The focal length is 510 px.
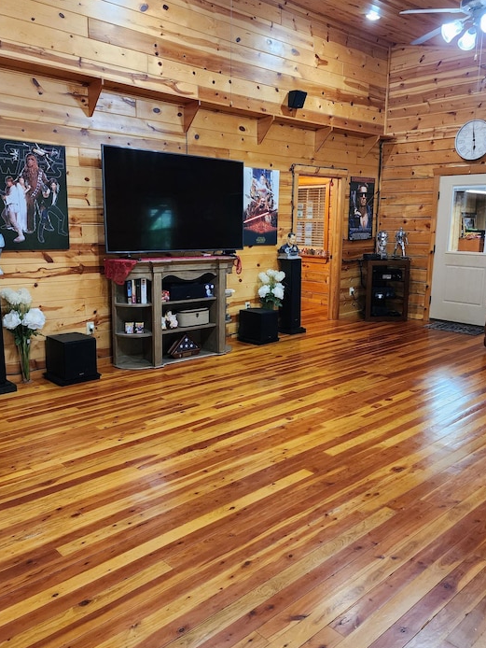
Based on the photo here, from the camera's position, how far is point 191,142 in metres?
5.42

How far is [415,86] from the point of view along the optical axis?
7.09 m

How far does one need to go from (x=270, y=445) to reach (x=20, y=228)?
2822 mm

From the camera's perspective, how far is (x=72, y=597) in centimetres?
196

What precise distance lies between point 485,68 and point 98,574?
279 inches

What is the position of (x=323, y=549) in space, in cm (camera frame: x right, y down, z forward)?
(35, 97, 222)

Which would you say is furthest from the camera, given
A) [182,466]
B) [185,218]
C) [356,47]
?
[356,47]

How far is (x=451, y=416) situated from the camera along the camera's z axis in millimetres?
3726

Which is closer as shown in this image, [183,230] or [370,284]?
[183,230]

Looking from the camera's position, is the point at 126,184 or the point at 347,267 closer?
the point at 126,184

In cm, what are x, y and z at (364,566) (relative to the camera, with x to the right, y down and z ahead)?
(50, 99, 211)

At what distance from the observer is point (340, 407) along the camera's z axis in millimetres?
3903

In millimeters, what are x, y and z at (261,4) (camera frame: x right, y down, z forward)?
(214, -3641, 5664)

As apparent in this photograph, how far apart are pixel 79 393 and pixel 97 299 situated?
1.08 meters

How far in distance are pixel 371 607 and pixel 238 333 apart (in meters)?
4.49

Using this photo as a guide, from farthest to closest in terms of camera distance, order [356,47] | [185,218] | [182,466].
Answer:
[356,47] → [185,218] → [182,466]

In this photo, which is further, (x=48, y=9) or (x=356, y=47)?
(x=356, y=47)

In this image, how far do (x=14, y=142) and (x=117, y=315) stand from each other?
172 centimetres

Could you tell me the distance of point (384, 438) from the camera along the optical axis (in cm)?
334

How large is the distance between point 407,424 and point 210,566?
1.96 metres

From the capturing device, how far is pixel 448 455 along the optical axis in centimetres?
310

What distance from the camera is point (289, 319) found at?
6458 mm

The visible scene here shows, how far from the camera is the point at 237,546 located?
225 centimetres
